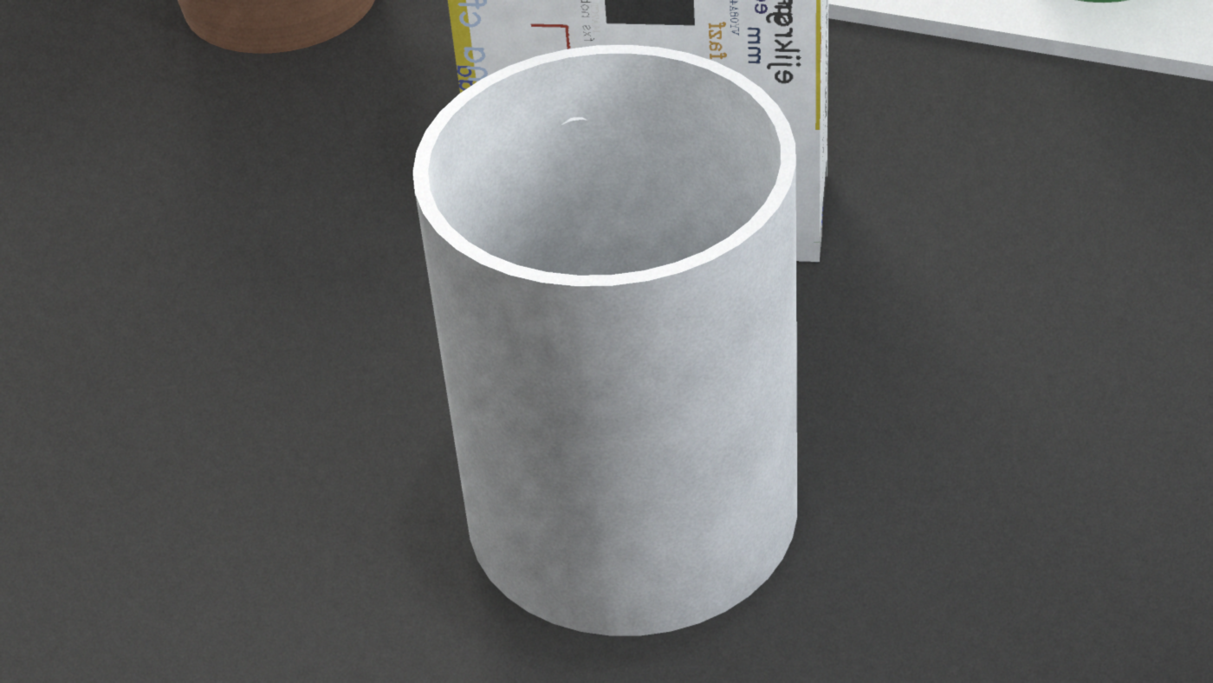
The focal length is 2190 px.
(1) Given the mug @ [625, 376] and the spot at pixel [1055, 210], return the one farther from the camera.
Solution: Looks like the spot at pixel [1055, 210].
(2) Tell me the distance between the camera and the spot at pixel [690, 422].
Solution: Around 447mm.
(3) Is the spot at pixel [840, 14] or is the spot at pixel [554, 425] the farther one from the camera?
Solution: Looks like the spot at pixel [840, 14].
(4) Tell me the distance between the camera and the spot at pixel [472, 197].
Solution: 477mm from the camera.
(5) Could you estimate how far the spot at pixel [623, 282] is from the camera?
Solution: I'd say 417mm.
